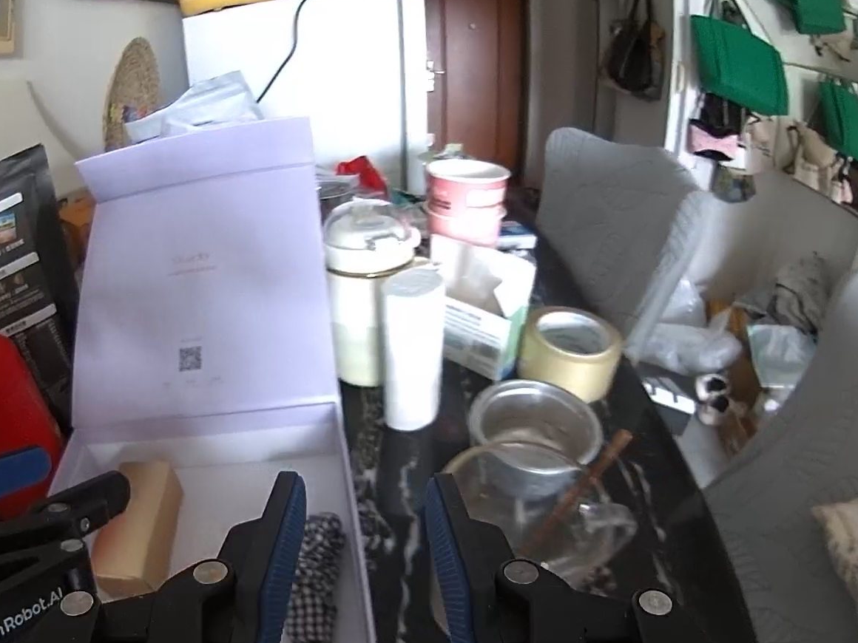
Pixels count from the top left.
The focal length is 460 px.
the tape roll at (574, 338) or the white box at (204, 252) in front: The white box
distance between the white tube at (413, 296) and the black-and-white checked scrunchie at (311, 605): 0.214 metres
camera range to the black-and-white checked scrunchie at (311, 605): 0.239 metres
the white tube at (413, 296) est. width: 0.046 metres
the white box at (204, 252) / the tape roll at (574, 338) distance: 0.365 metres
